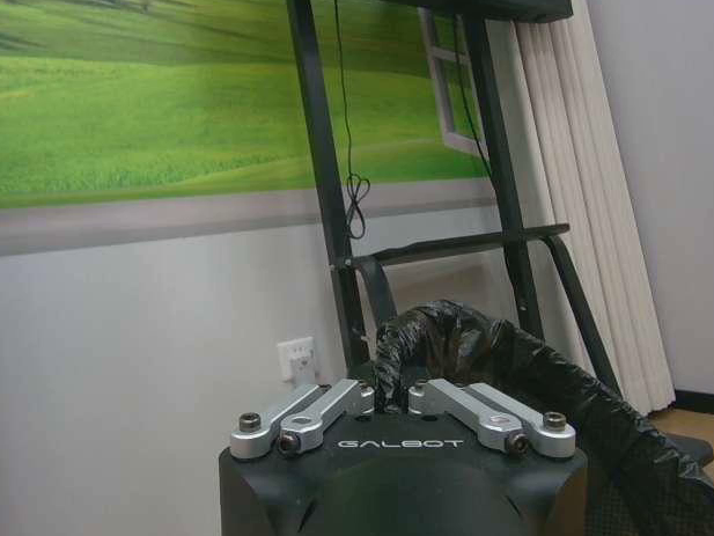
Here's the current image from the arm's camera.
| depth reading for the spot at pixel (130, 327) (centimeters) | 88.0 |
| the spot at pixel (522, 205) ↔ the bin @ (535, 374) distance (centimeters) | 107.4 |
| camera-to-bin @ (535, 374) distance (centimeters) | 29.2 |
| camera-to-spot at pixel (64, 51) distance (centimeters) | 88.4 |
